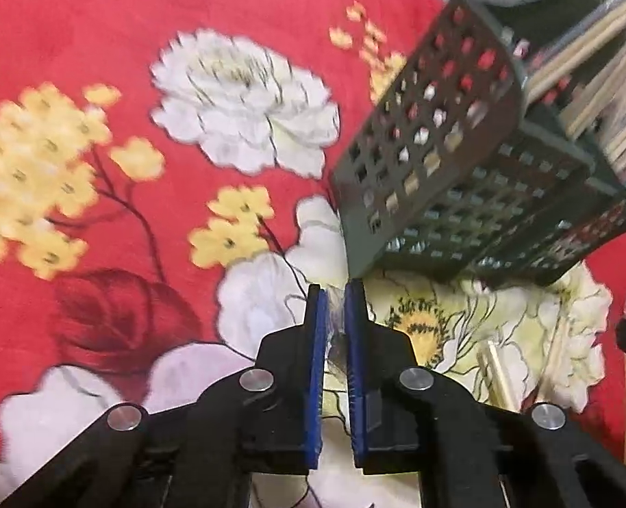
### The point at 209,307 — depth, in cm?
15.4cm

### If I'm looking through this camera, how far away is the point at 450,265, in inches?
8.4in

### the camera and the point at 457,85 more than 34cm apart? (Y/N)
N

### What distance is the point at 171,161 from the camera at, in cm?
17.8cm

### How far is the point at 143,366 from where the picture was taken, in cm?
13.3cm

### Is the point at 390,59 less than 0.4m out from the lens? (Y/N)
Y

